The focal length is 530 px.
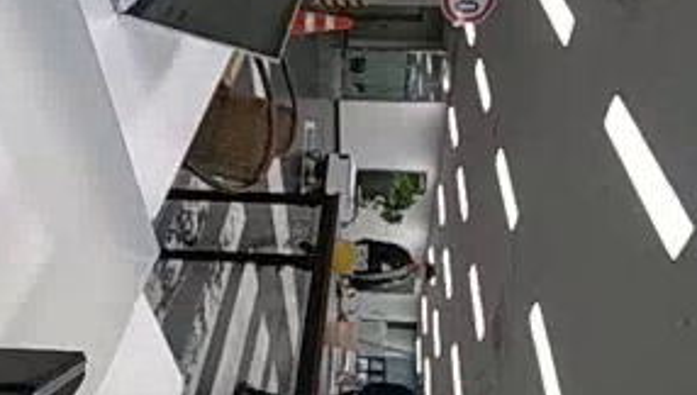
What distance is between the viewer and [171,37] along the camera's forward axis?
3.077ft

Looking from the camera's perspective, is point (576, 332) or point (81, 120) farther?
point (576, 332)

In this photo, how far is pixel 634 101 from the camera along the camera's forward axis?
11.323ft

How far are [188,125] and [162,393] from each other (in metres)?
0.51

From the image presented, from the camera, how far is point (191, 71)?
3.411ft

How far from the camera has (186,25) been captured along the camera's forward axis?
76.6 centimetres

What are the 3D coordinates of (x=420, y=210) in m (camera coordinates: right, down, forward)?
(1.548, 0.278, 11.519)

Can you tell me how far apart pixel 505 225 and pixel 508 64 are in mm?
2154

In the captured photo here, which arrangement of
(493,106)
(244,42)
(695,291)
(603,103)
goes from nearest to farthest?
1. (244,42)
2. (695,291)
3. (603,103)
4. (493,106)

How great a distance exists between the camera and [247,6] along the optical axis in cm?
84.4

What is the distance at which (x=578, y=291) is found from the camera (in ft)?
14.28

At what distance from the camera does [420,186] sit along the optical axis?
11589mm

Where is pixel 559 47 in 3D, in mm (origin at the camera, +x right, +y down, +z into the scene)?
(2005, -1432, 4962)

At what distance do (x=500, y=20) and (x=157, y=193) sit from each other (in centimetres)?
736.0

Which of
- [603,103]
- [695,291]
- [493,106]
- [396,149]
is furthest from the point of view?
[396,149]

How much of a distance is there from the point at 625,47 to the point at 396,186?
319.00 inches

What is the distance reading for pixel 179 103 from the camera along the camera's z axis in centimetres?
97.9

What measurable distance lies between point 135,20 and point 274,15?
217 millimetres

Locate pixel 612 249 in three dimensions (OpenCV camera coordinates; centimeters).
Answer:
(186.4, 36.7, 377.1)

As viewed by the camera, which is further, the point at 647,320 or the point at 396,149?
the point at 396,149

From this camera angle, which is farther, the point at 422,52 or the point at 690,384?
the point at 422,52

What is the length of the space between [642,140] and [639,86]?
37.6 centimetres

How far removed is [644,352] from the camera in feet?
10.82
